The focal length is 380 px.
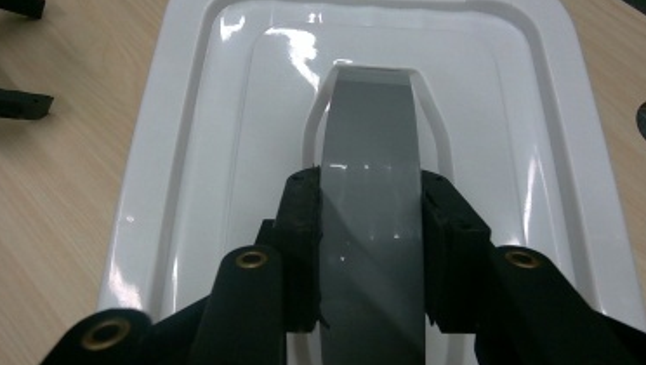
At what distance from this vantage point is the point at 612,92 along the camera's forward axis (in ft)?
0.977

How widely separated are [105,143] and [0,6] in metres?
0.138

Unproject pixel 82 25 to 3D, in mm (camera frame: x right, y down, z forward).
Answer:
(-200, -131, 313)

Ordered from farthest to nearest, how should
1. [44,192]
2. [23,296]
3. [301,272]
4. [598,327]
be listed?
[44,192]
[23,296]
[301,272]
[598,327]

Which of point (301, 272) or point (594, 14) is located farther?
point (594, 14)

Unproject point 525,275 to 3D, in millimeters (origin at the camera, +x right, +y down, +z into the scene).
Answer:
(36, 16, 66)

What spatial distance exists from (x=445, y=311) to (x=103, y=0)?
370mm

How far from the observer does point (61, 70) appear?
11.83 inches

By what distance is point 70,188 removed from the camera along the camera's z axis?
27.2 cm

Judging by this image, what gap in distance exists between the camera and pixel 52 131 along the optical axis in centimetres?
28.5

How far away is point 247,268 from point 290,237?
0.011 meters

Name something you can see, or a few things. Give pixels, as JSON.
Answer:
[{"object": "flat grey plastic handle", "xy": [369, 165]}, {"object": "glossy white rectangular lid", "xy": [224, 96]}]

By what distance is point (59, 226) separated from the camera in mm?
264

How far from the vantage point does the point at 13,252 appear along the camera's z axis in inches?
10.17

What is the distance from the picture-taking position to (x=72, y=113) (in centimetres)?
29.0

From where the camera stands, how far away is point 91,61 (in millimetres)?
303

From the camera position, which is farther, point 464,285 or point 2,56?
point 2,56

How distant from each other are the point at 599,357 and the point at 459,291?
0.100 feet
